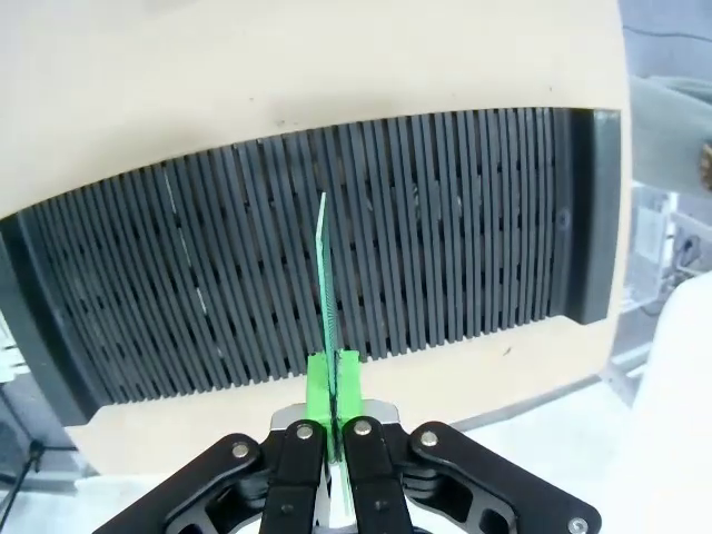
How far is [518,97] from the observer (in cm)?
26.8

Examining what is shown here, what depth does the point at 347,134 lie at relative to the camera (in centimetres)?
24.2

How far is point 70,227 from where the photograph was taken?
0.750 ft

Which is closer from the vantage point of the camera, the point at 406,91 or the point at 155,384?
the point at 406,91

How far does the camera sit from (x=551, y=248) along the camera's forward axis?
296mm

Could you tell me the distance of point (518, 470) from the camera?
3.36 inches

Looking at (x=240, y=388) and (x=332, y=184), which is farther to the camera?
(x=240, y=388)

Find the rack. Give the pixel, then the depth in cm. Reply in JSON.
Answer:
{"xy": [467, 223], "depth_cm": 27.4}

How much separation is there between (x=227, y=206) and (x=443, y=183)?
0.468ft

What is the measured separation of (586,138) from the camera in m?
0.249

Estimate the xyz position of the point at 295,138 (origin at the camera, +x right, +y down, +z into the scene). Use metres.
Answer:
(-0.038, -0.085, 0.237)

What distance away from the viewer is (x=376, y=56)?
24.3 centimetres

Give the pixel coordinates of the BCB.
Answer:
(327,278)

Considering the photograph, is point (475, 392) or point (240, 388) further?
point (475, 392)

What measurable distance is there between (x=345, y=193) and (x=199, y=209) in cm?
9.6

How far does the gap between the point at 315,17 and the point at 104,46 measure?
0.149 m

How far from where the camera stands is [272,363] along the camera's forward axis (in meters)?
0.296

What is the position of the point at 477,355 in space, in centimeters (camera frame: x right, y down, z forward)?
(11.0, 7.2, 35.3)

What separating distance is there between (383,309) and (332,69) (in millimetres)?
174
